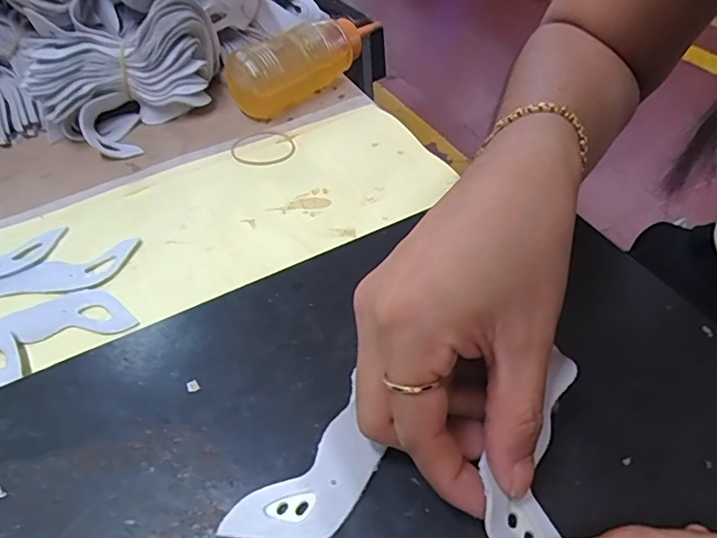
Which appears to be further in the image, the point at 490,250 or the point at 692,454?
the point at 692,454

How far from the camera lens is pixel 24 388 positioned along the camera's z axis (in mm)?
237

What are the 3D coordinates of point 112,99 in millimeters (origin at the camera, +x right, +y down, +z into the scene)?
(-190, -131, 406)

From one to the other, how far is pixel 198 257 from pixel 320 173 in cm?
10.5

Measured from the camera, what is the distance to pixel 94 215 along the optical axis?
0.352 metres

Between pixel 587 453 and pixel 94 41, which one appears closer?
pixel 587 453

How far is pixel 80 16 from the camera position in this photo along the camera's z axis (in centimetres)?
40.1

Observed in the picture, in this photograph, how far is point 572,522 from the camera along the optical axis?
18.8 cm

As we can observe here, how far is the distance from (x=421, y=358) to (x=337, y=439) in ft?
0.203

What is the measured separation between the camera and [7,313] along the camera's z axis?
0.292m

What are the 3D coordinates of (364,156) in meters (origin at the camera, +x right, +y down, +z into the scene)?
(0.004, -0.080, 0.381)

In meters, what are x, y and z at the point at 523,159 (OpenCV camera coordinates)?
(0.061, -0.041, 0.199)

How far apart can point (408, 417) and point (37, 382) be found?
0.175m

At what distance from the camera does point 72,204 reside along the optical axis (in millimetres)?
360

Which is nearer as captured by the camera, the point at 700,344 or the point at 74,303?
the point at 700,344

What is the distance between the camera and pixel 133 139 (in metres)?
0.411

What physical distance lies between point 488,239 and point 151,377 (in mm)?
159

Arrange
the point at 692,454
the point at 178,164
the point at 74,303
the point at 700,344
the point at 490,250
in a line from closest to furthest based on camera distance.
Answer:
1. the point at 490,250
2. the point at 692,454
3. the point at 700,344
4. the point at 74,303
5. the point at 178,164

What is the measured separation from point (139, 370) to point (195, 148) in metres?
0.208

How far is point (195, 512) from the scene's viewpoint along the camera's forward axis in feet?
0.647

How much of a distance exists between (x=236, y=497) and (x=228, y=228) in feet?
0.586

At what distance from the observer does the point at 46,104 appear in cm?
38.8

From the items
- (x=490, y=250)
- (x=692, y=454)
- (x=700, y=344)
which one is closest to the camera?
(x=490, y=250)
